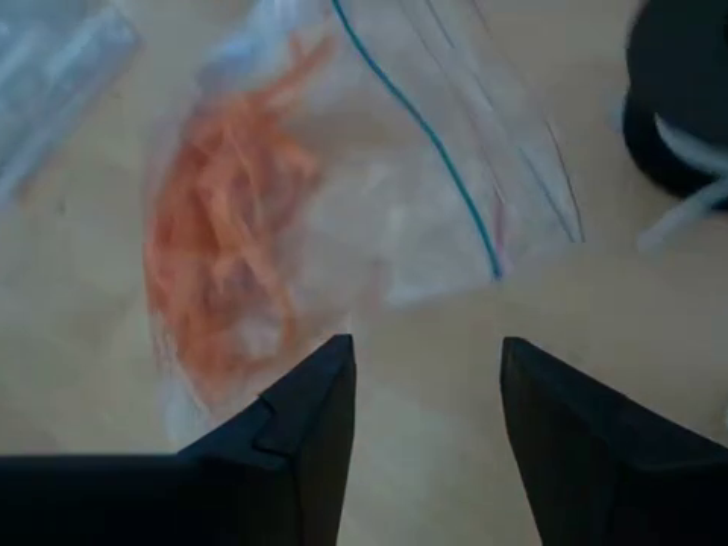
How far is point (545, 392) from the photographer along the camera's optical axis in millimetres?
76

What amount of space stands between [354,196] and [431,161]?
0.107 feet

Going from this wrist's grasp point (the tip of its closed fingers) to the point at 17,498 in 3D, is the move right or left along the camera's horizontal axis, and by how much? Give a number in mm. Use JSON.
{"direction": "left", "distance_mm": 39}

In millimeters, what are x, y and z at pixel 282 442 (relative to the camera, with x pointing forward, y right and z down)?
(63, -10, 22)

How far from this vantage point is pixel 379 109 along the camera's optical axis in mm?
198

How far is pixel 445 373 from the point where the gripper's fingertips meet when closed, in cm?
5.0

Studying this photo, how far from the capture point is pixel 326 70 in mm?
218

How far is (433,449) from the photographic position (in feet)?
0.49

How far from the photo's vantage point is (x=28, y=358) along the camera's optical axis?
0.25 metres

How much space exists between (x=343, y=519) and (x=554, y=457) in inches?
4.01

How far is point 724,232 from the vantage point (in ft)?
0.44

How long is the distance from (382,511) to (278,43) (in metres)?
0.21

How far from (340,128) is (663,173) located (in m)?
0.12

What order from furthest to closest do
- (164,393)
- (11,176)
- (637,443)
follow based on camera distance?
(11,176) → (164,393) → (637,443)

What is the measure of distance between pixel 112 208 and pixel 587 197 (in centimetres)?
22.4

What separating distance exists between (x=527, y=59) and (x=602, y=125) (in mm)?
39

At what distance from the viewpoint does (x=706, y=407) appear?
124mm

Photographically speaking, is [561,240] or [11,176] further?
[11,176]

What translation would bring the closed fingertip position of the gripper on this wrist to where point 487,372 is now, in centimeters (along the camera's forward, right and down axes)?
(4.2, 2.5, 1.2)

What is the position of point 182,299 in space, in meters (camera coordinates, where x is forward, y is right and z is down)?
(0.215, -0.078, 0.012)

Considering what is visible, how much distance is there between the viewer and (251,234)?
0.21m

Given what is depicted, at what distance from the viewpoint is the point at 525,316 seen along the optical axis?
0.493 ft

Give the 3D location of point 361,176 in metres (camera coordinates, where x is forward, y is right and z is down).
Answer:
(0.193, -0.001, -0.037)

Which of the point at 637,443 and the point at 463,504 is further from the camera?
the point at 463,504

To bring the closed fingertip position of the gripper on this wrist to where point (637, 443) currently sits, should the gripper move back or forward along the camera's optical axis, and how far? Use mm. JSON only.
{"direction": "back", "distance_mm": 50}

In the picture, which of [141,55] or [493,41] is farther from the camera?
[141,55]

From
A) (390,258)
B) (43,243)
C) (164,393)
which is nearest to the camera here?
(390,258)
